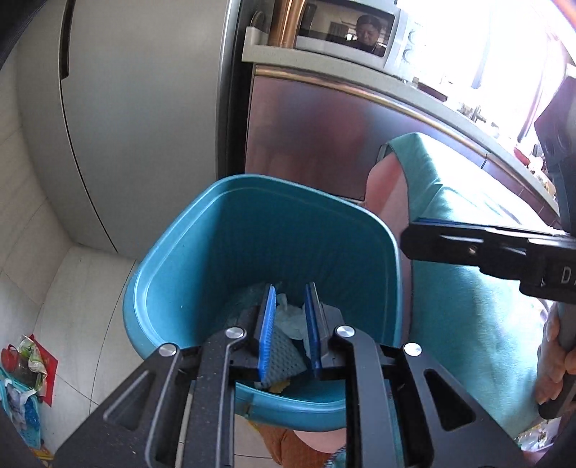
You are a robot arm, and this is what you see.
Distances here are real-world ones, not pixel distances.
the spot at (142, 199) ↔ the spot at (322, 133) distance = 54.1 centimeters
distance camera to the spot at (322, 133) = 50.0 centimeters
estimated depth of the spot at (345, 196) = 63.7 centimeters
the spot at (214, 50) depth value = 28.5 centimeters
